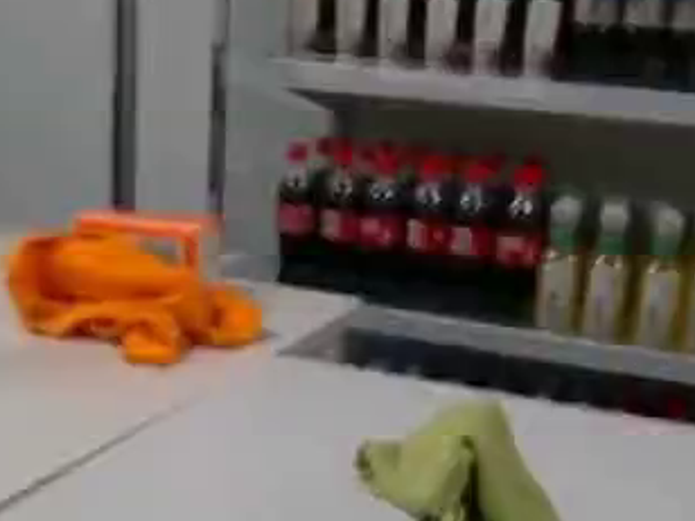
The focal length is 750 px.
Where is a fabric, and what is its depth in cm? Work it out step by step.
Location: (93, 289)
Endpoints: (10, 262), (258, 337)
Apparent span = sqrt((258 - 10)^2 + (337 - 262)^2) = 259 px
True span: about 23.6 cm
Depth = focal length * true span / apparent span = 750 * 23.6 / 259 = 68.3 cm
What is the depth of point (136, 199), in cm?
194.2
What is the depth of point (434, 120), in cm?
141.1
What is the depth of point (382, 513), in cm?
41.5
